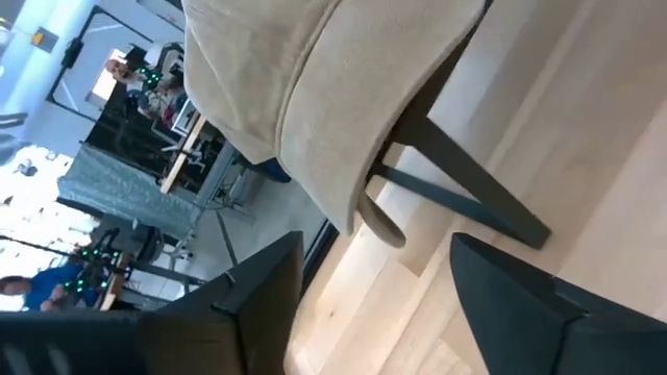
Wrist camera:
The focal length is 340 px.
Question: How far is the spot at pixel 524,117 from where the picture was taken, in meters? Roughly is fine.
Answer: 0.28

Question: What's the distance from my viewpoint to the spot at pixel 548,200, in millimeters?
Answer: 235

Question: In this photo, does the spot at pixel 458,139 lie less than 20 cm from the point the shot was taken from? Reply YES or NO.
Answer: NO.

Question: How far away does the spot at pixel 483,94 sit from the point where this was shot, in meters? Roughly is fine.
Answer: 0.33

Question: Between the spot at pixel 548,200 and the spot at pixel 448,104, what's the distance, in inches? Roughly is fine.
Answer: 7

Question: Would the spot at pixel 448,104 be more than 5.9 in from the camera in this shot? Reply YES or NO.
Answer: YES.

